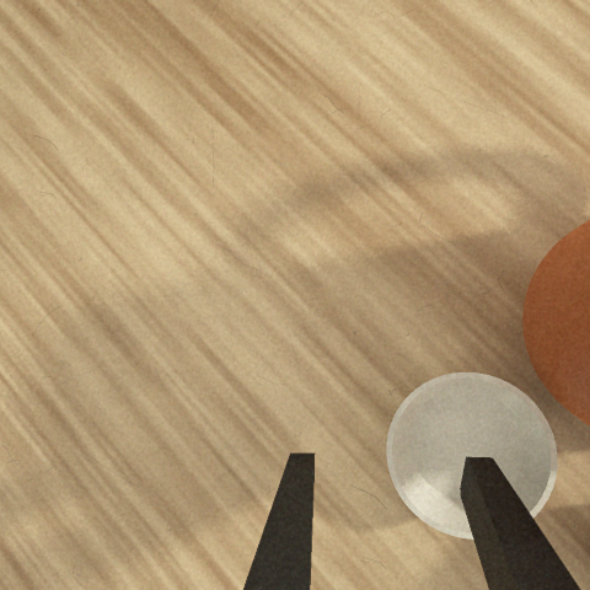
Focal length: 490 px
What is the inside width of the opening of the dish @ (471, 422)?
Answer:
approx. 5 centimetres
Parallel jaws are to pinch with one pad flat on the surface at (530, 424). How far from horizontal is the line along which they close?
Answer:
approx. 22°
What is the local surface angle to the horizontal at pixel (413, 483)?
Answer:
approx. 68°
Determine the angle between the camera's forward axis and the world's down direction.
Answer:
approx. 16°
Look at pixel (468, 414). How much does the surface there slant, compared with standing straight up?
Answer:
approx. 90°
